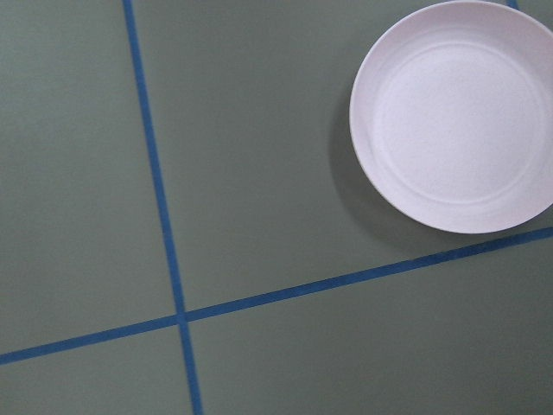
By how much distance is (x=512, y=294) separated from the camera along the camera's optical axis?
39.4cm

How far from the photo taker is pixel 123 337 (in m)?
0.408

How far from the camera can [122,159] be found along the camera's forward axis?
0.428m

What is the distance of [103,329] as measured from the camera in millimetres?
409

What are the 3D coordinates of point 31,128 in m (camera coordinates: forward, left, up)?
(0.438, 0.268, 0.089)

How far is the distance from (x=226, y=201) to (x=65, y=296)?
0.193 metres

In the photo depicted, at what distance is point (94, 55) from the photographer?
17.45 inches

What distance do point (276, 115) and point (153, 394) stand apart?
12.20 inches

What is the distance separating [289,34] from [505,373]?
0.408m

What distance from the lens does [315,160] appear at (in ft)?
1.370

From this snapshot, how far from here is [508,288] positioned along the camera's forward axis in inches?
15.54

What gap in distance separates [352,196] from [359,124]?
72 millimetres

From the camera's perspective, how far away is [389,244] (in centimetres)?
40.5

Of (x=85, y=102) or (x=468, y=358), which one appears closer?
(x=468, y=358)

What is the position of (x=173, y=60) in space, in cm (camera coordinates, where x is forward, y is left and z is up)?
(43.8, 11.3, 16.3)

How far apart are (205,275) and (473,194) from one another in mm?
282

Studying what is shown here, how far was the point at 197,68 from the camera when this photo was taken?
1.428 ft

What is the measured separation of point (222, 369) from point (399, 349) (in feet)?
0.576

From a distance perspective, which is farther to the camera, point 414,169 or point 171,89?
point 171,89

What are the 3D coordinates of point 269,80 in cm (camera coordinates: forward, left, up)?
(42.9, 0.8, 13.8)

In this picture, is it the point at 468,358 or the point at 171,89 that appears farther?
the point at 171,89
